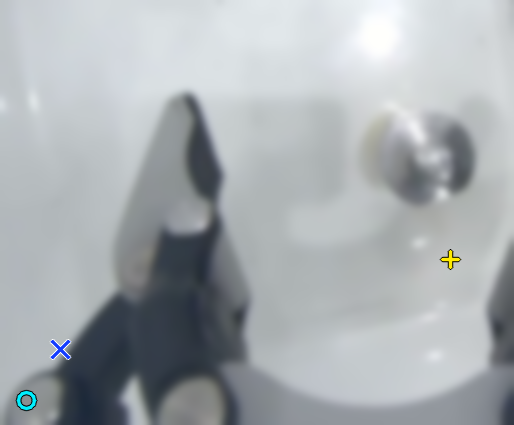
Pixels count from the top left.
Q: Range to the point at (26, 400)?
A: 9.1cm
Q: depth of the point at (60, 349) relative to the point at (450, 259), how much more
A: 2.9cm
